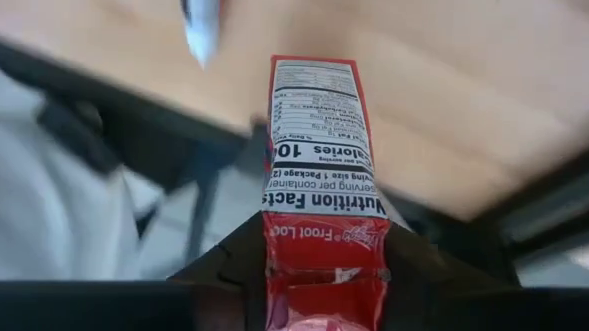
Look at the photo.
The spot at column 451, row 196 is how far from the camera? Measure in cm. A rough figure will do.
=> The depth is 25 centimeters.
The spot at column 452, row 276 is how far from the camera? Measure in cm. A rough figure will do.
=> The depth is 6 centimeters.
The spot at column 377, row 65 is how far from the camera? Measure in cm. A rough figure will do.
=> The depth is 18 centimeters.
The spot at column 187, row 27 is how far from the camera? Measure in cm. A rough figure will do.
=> The depth is 16 centimeters.
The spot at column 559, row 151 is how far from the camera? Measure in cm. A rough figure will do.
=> The depth is 20 centimeters.
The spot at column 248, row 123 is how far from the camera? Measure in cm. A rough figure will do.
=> The depth is 22 centimeters.
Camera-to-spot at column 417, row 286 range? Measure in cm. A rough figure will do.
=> The depth is 6 centimeters.
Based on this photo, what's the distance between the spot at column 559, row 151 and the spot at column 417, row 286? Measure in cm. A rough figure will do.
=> Roughly 20 centimeters in a straight line.
